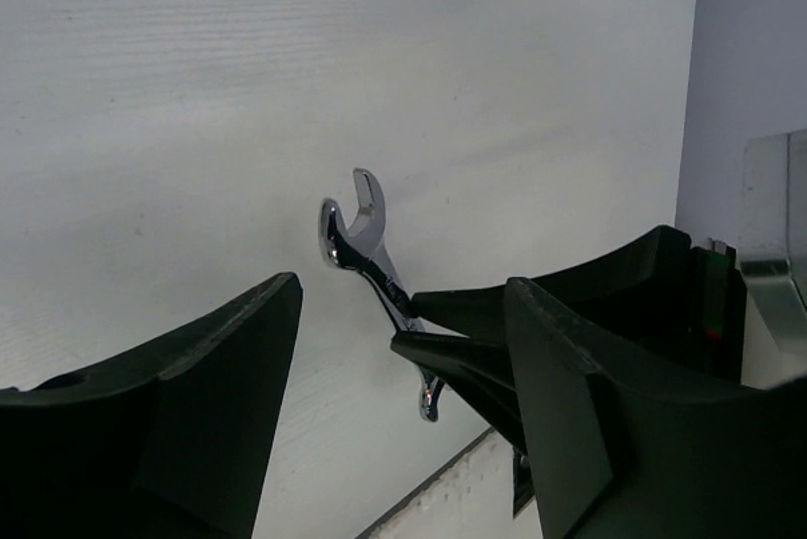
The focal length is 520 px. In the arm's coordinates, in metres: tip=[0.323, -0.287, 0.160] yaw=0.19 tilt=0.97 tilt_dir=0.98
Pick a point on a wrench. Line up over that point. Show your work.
Wrench: pixel (354, 248)
Going straight down, the gripper lands at: (201, 211)
Error right in the image ~ 0.015 m
Error up in the image ~ -0.001 m
Image right, in the arm's axes = (cos(yaw), sin(yaw)) = (cos(0.19), sin(0.19)) = (0.982, 0.189)
Image up, in the arm's axes = (-sin(yaw), cos(yaw)) = (-0.189, 0.982)
Move = error right * image right + error up * image up = 0.015 * (0.982, 0.189) + (-0.001) * (-0.189, 0.982) = (0.015, 0.002) m
Target = tip + move = (0.323, -0.287) + (0.015, 0.002) = (0.338, -0.285) m
Distance to move = sqrt(0.015**2 + 0.002**2) = 0.015 m
Lined up before the move (within 0.02 m)? 0.015 < 0.02, so yes
